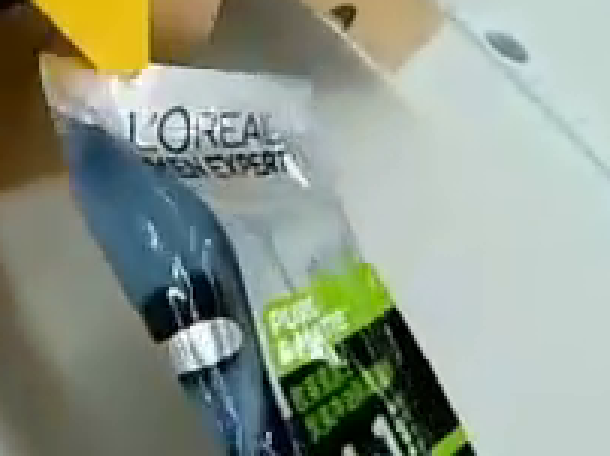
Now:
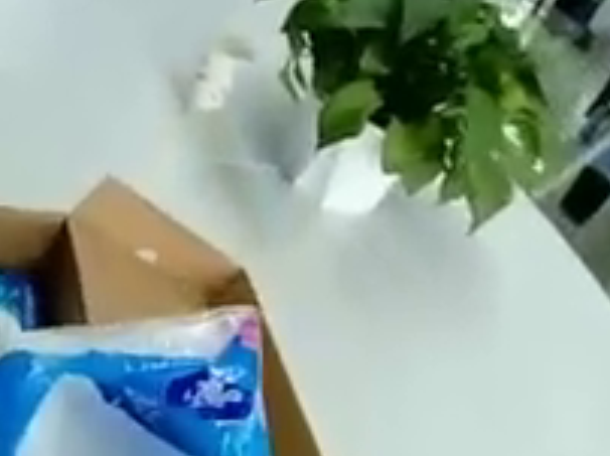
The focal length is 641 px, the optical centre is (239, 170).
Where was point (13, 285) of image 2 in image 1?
out of view
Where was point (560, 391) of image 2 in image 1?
out of view
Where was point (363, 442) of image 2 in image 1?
out of view
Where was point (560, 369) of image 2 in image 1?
out of view
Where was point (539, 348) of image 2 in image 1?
out of view
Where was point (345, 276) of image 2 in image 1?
out of view
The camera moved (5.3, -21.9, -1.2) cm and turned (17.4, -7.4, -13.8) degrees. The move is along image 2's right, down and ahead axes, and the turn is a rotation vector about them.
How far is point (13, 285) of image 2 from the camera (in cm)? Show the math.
In image 1: out of view, so can't triangulate
Estimated depth ≈ 41.1 cm
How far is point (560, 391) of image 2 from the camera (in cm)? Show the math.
In image 1: out of view, so can't triangulate
Estimated depth ≈ 65.5 cm
